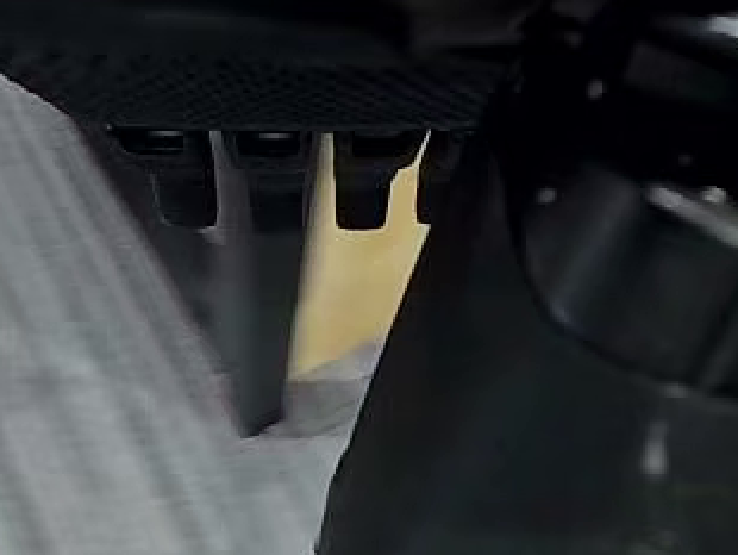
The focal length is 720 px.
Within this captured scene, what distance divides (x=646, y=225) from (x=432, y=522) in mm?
30

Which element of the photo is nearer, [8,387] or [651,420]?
[651,420]

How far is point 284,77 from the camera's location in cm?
6.9

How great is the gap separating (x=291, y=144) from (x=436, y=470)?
0.078 meters

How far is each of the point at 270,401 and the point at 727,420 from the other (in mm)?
524

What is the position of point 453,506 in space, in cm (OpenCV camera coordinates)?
(0.7, 1.8, 5.7)

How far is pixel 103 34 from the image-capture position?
61 millimetres

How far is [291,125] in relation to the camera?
81mm

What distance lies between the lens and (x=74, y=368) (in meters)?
0.630

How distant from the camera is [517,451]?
53 mm

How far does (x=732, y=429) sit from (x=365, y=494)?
0.108 ft

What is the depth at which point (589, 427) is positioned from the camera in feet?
0.161

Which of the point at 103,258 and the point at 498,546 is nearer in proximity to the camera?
the point at 498,546

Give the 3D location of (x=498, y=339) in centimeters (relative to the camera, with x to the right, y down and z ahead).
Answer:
(0.9, 0.4, 5.2)

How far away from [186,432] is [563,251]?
604mm

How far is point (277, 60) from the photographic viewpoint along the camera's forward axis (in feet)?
0.212

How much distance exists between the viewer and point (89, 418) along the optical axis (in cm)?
60.8

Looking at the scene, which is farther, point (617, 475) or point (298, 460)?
point (298, 460)

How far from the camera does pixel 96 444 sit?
1.961 ft

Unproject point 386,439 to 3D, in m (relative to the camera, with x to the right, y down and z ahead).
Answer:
(0.002, 0.015, 0.065)

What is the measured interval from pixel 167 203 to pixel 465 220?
0.107 meters
